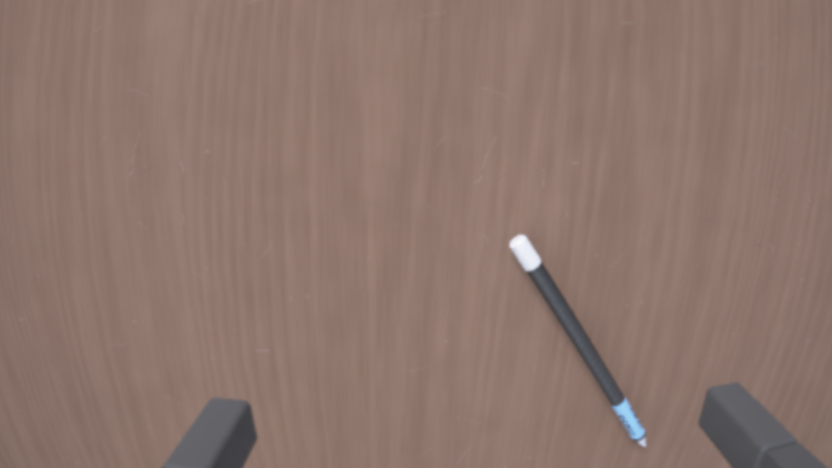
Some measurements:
To aim at pixel 228,53, where should the TCP go, across and up or down? Reply in plain English.
For the TCP to aim directly at pixel 228,53, the required in-plane correction is 94 mm left and 82 mm up.
In this wrist-cam shot, is the pen on the left or the right side of the fingers? Reply in plain English.
To grasp the pen, the jaws have to slide right.
Relative to my fingertips, how far to the side is pixel 152,392? Reply in plain English.
Compared with the fingertips, pixel 152,392 sits off to the side by 160 mm left.
How far is it, along the gripper's heading, from the fingertips to pixel 228,53? Reply in plain English.
The axial distance from the jaws to pixel 228,53 is 123 mm.
What's the approach distance from the fingertips to the pen? Reply in plain English.
In the gripper's forward direction, the gap from the tips to the pen measures 124 mm.
